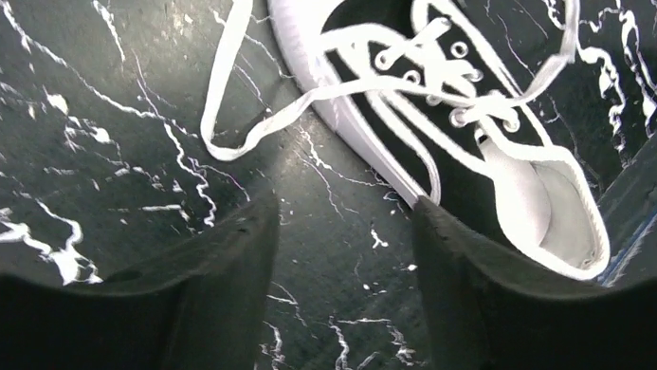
Prompt: What's the approach distance from the fingertips to the shoe, in centimeters? Leave out the unit.
Response: 7

Prompt: My fingers vs the shoe: how far apart, left to right, in centimeters? Leave out the unit. Use signs: + is right.
Response: +3

